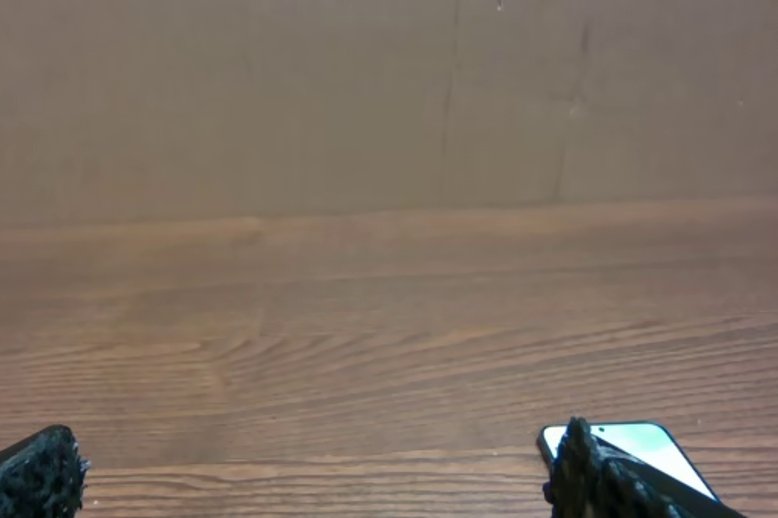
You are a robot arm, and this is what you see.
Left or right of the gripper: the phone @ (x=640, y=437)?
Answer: The answer is right.
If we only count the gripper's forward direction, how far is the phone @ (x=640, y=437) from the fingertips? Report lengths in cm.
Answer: I'd say 15.1 cm.
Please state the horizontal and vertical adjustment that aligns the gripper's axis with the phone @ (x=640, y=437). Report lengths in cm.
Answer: You'd move 18.6 cm to the right and 14.0 cm down.
